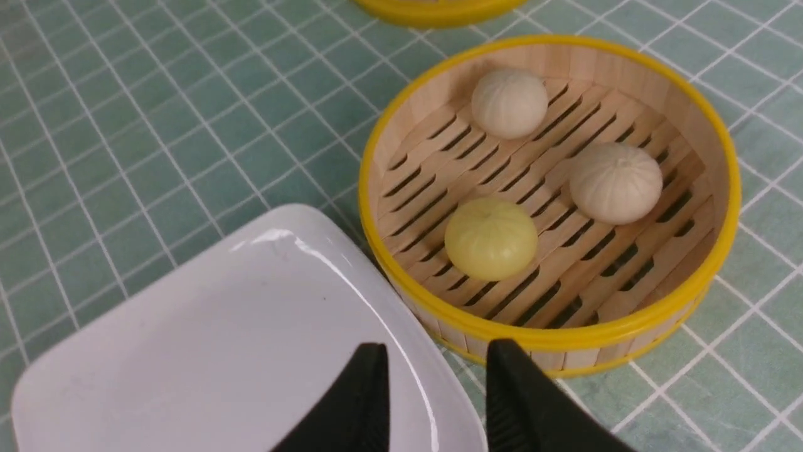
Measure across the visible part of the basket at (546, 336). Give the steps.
Real size ≈ 21.6 cm
Edges: (361, 168), (734, 237)
Apparent size = sqrt((734 - 361)^2 + (237 - 168)^2) = 379 px
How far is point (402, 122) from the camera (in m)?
0.401
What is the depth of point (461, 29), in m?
0.508
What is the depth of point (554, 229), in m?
0.360
